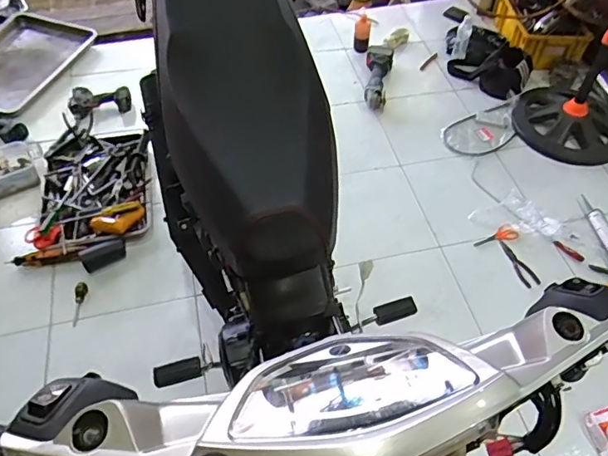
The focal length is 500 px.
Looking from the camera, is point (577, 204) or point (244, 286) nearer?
point (244, 286)

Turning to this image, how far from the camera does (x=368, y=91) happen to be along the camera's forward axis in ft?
7.187

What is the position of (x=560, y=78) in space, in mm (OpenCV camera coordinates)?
(1235, -722, 2296)

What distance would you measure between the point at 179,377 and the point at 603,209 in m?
1.587

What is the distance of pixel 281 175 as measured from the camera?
2.516ft

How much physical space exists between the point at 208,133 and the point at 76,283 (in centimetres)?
102.8

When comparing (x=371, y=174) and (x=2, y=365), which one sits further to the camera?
(x=371, y=174)

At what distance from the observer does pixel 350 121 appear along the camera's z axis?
213.4 centimetres

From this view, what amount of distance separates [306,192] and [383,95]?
1.558m

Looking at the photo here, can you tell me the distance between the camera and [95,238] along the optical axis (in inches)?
67.10

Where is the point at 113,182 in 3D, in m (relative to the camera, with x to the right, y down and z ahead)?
(-0.665, -0.160, 1.842)

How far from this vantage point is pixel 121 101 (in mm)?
2129

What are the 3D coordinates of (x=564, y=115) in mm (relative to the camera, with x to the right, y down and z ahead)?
(1142, -497, 2084)

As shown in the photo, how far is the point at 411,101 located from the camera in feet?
7.168

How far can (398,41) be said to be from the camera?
255.9 cm

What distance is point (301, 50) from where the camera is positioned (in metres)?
0.919

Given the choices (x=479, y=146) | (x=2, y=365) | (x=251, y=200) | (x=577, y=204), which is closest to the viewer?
(x=251, y=200)

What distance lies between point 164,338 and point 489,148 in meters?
1.492

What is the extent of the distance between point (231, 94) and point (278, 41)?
13.0 cm

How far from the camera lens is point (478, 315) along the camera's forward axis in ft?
5.041

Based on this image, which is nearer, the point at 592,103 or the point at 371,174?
the point at 371,174

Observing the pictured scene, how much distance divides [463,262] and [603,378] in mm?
550

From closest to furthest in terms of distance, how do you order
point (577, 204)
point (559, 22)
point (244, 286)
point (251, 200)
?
point (251, 200) → point (244, 286) → point (577, 204) → point (559, 22)
